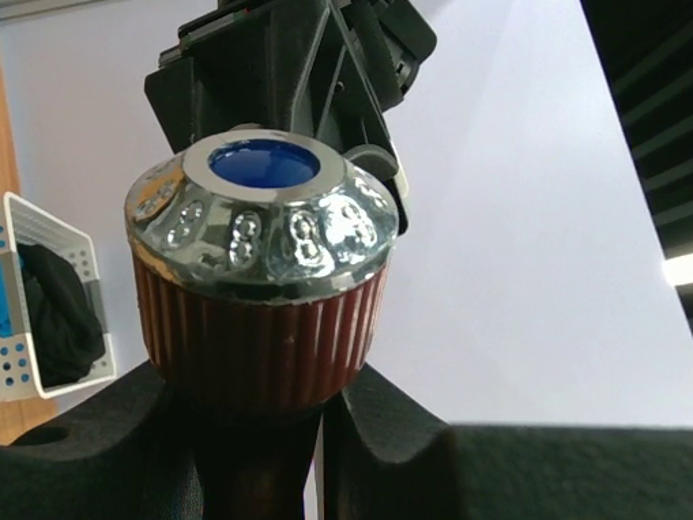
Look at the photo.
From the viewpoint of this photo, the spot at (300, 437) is 96 millimeters away.
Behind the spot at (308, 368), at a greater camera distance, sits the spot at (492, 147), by 860 millimeters.
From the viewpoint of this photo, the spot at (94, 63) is 872 millimeters away.
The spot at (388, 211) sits 82 millimeters from the camera.
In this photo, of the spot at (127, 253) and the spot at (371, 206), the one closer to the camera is the spot at (371, 206).
